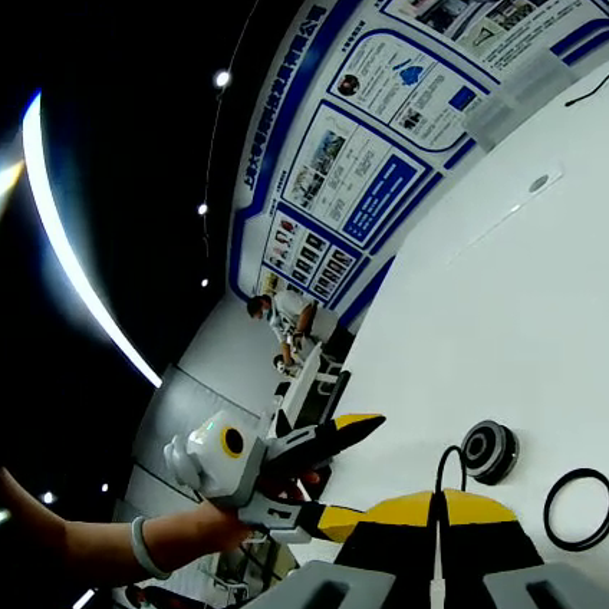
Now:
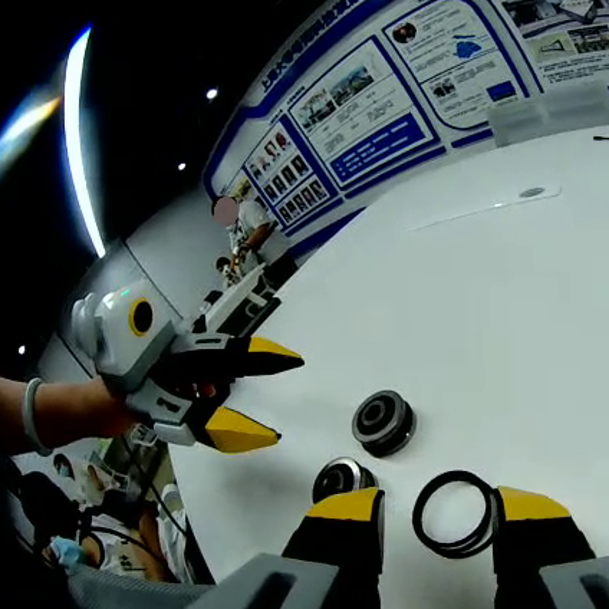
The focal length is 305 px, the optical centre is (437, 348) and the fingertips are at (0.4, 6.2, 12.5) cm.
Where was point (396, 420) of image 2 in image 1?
[500, 445]
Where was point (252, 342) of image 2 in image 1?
[336, 422]
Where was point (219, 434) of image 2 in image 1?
[332, 530]
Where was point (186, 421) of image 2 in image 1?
[299, 524]
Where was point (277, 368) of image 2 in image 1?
[365, 432]
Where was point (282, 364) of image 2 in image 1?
[367, 427]
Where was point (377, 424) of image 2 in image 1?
[482, 455]
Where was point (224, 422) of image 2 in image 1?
[335, 519]
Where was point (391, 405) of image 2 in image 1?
[491, 434]
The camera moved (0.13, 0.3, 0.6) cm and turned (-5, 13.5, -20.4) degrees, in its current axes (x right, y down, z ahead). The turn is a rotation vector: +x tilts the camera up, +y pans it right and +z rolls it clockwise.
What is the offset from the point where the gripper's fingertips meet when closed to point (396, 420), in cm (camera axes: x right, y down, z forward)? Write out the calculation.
In image 1: (500, 445)
Lens distortion: small
Corrected for the turn = (500, 445) rotated by (5, -13.5, 20.4) degrees = (396, 419)
Disparity in y = 419 - 420 = -1 px, too small to triangulate
Depth ≈ 18.5 cm
Right of the camera = (x - centre x) × depth / focal length = (396 - 437) × 18.5 / 305 = -2.5 cm
Down from the camera = (y - centre y) × depth / focal length = (420 - 348) × 18.5 / 305 = 4.4 cm
From the fingertips = (right, down, depth) - fingertips = (-2.5, 4.4, 18.5) - (0.4, 6.2, 12.5) = (-2.9, -1.8, 6.0) cm
Is that point where the fingertips would close? no
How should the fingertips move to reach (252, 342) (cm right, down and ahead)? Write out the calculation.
In image 1: (336, 422)
Lens distortion: too large to triangulate
Depth ≈ 21.4 cm
Right of the camera ≈ -15.0 cm
Down from the camera ≈ -0.5 cm
From the fingertips = (right, down, depth) - fingertips = (-15.0, -0.5, 21.4) - (0.4, 6.2, 12.5) = (-15.4, -6.7, 8.9) cm
Is that point where the fingertips would close? no
